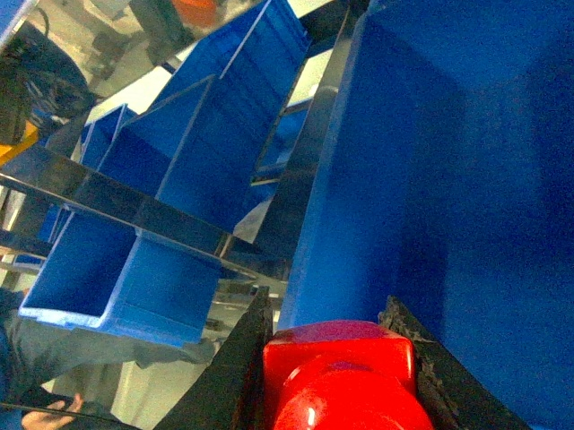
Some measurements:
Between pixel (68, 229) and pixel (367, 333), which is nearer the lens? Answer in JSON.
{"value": "pixel (367, 333)"}
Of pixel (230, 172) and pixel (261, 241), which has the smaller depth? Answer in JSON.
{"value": "pixel (261, 241)"}
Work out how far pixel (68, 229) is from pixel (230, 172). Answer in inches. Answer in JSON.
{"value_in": 15.0}
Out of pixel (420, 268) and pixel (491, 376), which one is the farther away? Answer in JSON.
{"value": "pixel (420, 268)"}
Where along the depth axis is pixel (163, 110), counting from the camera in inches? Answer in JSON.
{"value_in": 31.2}
